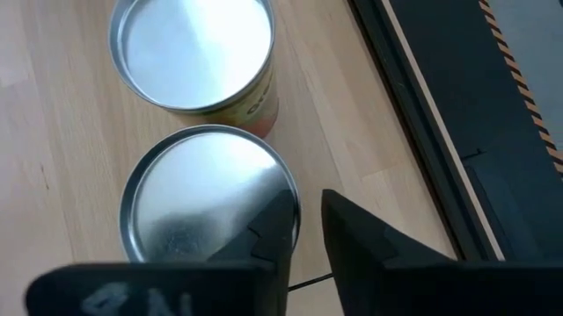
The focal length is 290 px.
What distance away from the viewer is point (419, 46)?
252mm

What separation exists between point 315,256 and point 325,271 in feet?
0.04

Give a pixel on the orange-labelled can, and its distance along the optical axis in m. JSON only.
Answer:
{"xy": [194, 48], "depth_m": 0.108}

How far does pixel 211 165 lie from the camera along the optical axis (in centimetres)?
10.1

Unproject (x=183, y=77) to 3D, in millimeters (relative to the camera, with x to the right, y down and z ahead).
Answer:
(-37, -30, 106)

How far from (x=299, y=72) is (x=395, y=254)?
7.53 inches

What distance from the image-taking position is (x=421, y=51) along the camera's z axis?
0.25m

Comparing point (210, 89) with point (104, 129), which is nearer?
point (210, 89)

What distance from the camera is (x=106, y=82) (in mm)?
256

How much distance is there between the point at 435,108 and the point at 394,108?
3.5cm

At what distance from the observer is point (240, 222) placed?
95 mm

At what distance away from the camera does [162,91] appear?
10.4 cm

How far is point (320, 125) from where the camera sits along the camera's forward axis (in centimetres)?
22.2

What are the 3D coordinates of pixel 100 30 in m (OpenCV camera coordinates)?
(-0.170, -0.120, 0.264)

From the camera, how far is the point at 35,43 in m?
0.26

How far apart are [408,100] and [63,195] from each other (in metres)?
0.30

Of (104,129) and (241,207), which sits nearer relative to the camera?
(241,207)
